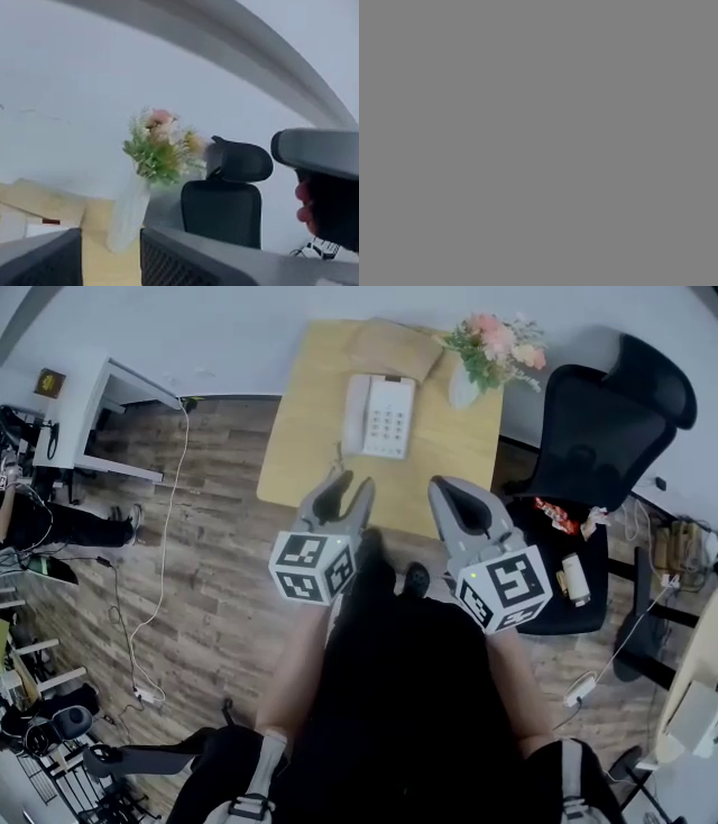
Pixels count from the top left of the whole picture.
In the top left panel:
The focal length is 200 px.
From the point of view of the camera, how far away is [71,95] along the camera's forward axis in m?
0.546

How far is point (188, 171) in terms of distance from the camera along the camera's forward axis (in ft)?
1.507

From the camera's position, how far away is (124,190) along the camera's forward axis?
1.479ft

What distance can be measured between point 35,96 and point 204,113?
615 mm

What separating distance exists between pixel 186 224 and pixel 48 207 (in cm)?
42.8

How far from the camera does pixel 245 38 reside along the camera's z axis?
2.771ft

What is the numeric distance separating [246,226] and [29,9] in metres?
1.156

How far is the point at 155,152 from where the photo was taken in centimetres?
41.4

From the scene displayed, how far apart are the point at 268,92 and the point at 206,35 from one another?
45.4cm

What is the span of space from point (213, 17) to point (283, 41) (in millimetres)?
289

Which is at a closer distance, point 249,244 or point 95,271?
point 95,271

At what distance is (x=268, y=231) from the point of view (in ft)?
4.551

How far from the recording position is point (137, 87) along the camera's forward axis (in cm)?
65.6

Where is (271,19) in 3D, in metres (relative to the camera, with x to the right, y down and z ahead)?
(0.349, -0.424, 0.676)

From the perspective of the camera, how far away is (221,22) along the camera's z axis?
2.482 feet

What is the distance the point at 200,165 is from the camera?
1.552ft

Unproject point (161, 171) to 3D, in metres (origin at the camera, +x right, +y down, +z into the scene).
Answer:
(-0.036, 0.058, 0.420)

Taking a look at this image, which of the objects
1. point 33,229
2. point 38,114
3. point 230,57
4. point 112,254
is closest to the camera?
point 33,229

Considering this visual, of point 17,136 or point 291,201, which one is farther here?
point 291,201

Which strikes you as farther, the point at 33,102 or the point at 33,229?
the point at 33,102

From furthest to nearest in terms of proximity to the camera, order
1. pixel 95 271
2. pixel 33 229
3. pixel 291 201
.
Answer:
1. pixel 291 201
2. pixel 95 271
3. pixel 33 229

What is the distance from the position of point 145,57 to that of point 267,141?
77.3 centimetres

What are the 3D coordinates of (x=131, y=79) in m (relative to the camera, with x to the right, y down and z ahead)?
(-0.150, -0.210, 0.637)
